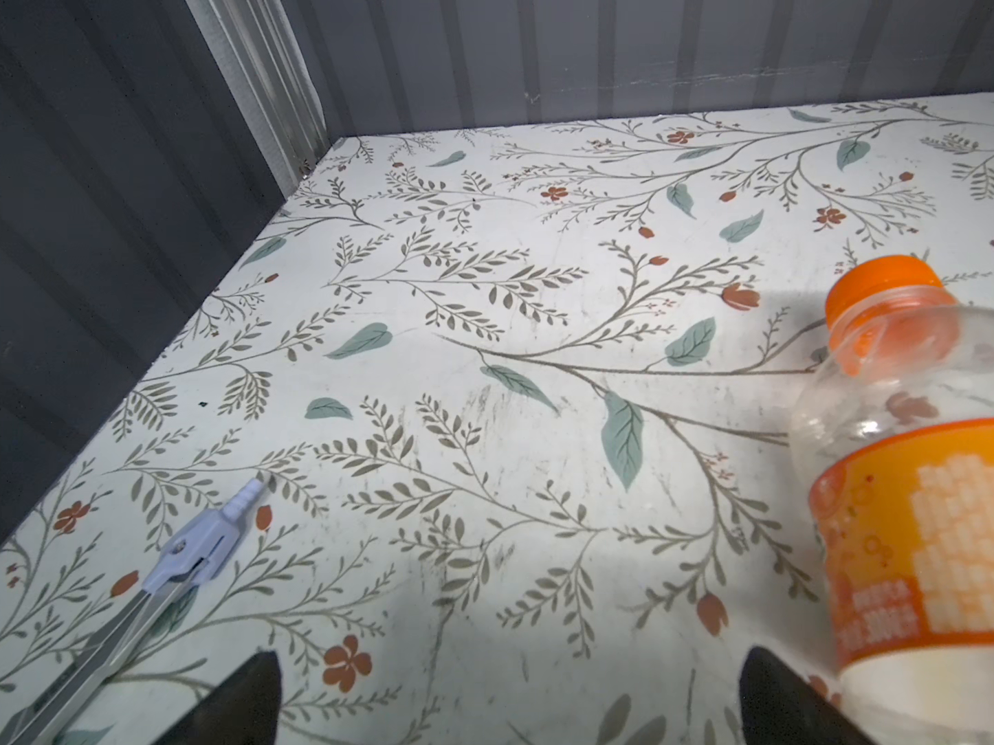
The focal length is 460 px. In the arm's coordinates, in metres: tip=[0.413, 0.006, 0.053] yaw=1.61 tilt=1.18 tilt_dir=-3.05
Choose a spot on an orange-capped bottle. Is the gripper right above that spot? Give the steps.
Orange-capped bottle: pixel (975, 513)
Spot straight below the gripper: (525, 717)
Gap right in the picture ≈ 0.092 m
Gap up in the picture ≈ 0.019 m
Picture right, in the arm's axes = (cos(yaw), sin(yaw)) = (cos(1.61), sin(1.61)) = (-0.039, 0.999)
Picture up, in the arm's axes = (-sin(yaw), cos(yaw)) = (-0.999, -0.039)
Move = gap right × picture right + gap up × picture up = 0.092 × (-0.039, 0.999) + 0.019 × (-0.999, -0.039) = (-0.023, 0.091) m
New position = tip + move = (0.413, 0.006) + (-0.023, 0.091) = (0.390, 0.097) m
Length of the move = √((-0.023)² + 0.091²) = 0.094 m
Lined up (within 0.02 m)? 0.094 ≥ 0.02, so no
